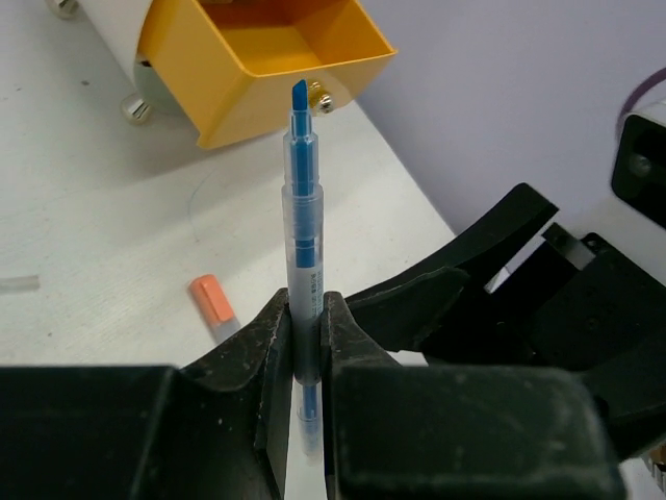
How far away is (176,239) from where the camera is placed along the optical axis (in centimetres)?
37.3

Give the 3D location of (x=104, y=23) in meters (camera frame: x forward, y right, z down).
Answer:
(0.310, -0.169, -0.177)

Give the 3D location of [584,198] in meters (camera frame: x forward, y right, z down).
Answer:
(0.616, 0.394, -0.084)

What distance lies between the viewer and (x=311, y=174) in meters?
0.10

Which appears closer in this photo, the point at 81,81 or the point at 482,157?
the point at 81,81

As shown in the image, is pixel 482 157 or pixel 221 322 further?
pixel 482 157

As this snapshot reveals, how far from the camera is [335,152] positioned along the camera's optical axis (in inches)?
22.66

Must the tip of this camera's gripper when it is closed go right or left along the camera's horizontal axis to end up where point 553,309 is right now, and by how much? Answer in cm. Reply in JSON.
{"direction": "right", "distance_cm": 10.2}

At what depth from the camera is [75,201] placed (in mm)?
331

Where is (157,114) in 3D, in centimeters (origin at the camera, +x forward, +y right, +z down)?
(41.6, -17.2, -14.3)

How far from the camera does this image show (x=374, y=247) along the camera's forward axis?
542 millimetres

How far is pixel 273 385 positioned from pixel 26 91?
1.282 ft

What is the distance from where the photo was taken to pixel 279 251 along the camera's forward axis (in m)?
0.44

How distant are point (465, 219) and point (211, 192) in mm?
480

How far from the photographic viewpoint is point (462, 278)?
7.19 inches

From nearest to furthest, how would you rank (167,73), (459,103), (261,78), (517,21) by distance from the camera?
(261,78), (167,73), (517,21), (459,103)

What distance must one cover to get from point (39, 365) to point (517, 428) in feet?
1.07

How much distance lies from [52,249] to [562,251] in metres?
0.34

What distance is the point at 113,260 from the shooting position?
331 millimetres

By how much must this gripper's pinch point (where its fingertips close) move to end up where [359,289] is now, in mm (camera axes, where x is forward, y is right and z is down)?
(344, 47, 26)

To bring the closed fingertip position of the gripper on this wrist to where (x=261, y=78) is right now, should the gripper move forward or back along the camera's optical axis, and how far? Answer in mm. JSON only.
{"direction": "forward", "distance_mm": 116}

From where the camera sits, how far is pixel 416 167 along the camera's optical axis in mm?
727

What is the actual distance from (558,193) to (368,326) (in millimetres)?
579

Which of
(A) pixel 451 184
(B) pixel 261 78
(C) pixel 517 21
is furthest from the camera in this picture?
(A) pixel 451 184

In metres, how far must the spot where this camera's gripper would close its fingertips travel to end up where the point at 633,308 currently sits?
0.12

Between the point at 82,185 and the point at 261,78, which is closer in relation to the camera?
the point at 261,78

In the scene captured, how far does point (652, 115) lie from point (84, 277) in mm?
354
